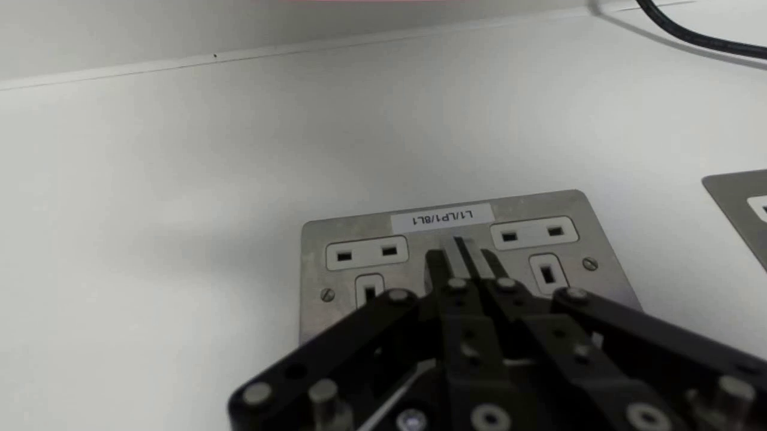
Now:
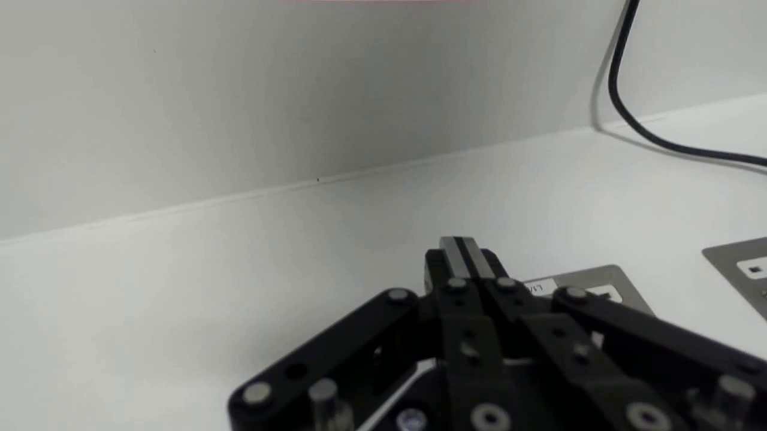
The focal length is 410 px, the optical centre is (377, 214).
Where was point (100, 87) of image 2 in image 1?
out of view
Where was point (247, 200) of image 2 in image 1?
[124, 78]
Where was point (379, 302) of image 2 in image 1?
on the gripper
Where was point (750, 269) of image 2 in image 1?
[763, 209]
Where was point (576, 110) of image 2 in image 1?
out of view
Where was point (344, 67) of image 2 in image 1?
out of view
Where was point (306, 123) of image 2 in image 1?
out of view
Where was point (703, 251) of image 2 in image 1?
[704, 180]
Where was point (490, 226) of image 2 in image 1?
[426, 129]
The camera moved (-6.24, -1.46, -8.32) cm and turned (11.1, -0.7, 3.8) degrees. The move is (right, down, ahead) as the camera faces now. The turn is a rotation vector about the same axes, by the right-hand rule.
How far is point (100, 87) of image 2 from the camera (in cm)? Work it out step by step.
In image 1: out of view, so can't triangulate
Estimated depth ~ 32.9 cm
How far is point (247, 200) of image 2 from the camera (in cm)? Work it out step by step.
In image 1: (124, 78)
Lens distortion: small
Corrected for the turn = (124, 78) rotated by (-11.1, 0.7, -3.8) degrees = (135, 178)
Shift in x = 135 - 247 = -112 px
Pixels from centre = 135 - 377 = -242 px
Depth = (focal length * move right - pixels from centre * move ahead) / shift = (410 * (-6.24) - (-242) * (-8.32)) / (-112) = (-2558.4 - 2013.44) / (-112) = -4571.84 / (-112) = 40.8 cm
